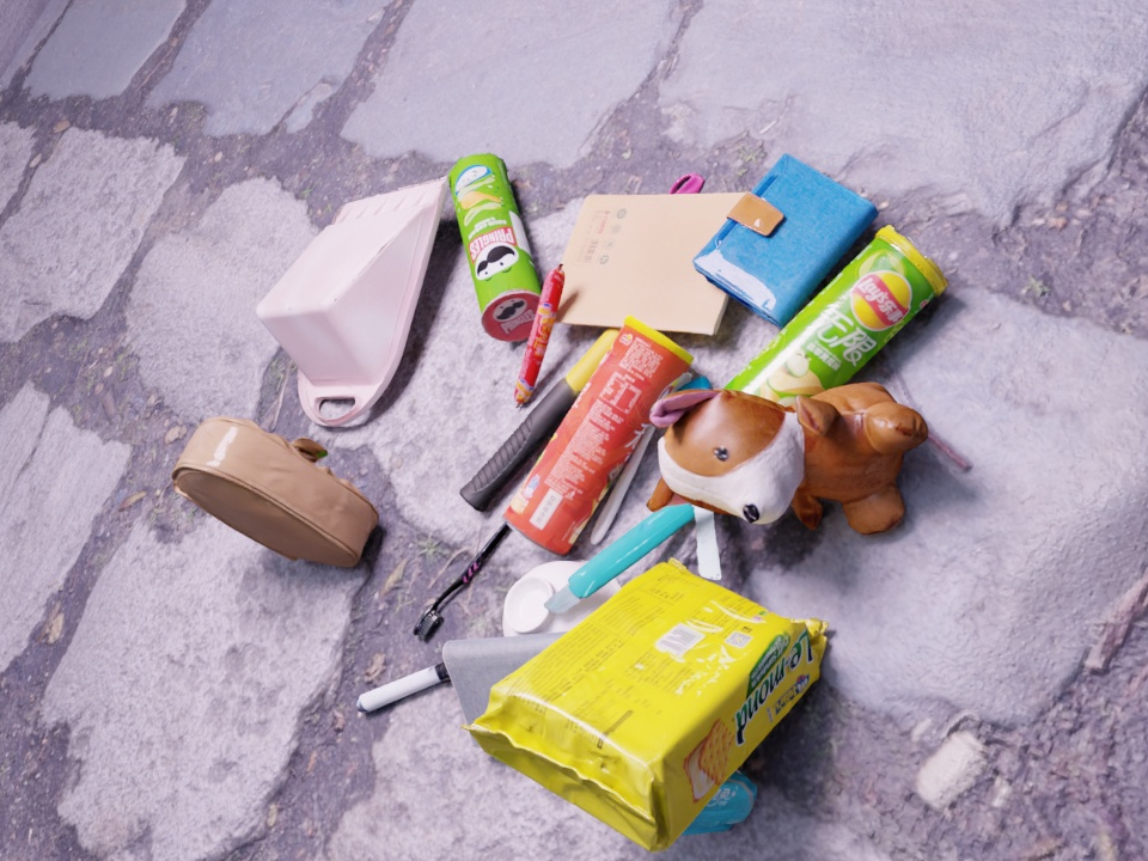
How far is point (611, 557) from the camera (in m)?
0.92
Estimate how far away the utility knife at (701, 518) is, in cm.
91.5
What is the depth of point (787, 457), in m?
0.76
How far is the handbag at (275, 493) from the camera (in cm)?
111.0
